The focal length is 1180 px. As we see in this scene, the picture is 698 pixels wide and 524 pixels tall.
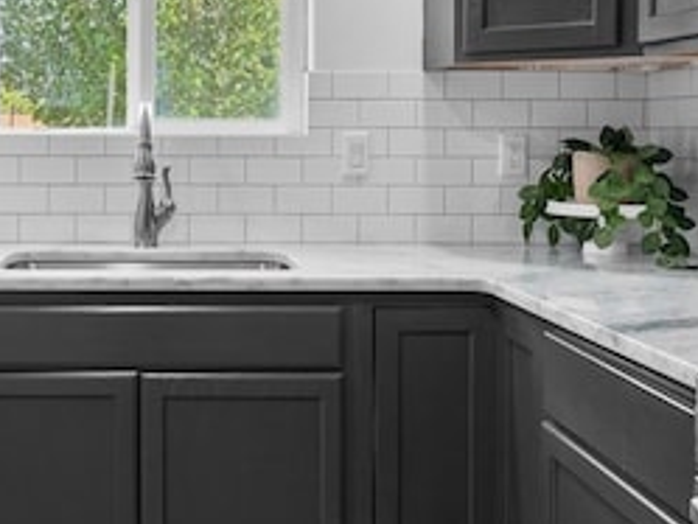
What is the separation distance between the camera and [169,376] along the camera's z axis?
8.51ft

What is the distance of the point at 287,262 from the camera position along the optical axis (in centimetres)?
299

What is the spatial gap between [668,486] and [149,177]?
1.62 m

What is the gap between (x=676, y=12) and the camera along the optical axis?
7.96 ft

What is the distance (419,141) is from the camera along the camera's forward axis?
3332mm

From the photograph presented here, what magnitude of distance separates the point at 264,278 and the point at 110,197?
78 cm

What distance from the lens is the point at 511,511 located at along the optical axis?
2.66 m

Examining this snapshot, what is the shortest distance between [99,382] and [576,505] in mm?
992

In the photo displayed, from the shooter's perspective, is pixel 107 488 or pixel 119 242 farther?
pixel 119 242

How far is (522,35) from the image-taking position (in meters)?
2.85

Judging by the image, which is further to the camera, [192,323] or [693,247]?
[693,247]

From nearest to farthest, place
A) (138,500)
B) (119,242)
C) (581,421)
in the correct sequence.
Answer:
(581,421)
(138,500)
(119,242)

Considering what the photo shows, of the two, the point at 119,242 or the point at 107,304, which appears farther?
the point at 119,242

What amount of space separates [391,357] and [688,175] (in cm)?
105

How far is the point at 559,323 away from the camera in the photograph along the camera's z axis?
2.31 meters

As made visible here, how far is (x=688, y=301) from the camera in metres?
2.41

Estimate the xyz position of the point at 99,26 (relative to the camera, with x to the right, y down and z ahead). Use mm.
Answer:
(-704, -666, 3268)

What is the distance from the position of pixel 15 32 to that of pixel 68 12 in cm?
16

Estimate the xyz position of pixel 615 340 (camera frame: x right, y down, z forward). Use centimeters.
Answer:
(42, 12, 202)

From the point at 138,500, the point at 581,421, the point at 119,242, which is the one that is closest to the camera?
the point at 581,421

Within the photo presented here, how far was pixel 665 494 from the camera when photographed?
1.87 meters

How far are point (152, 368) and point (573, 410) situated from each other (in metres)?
0.88

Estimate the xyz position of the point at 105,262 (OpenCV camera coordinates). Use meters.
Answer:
(-0.65, 0.00, 3.11)
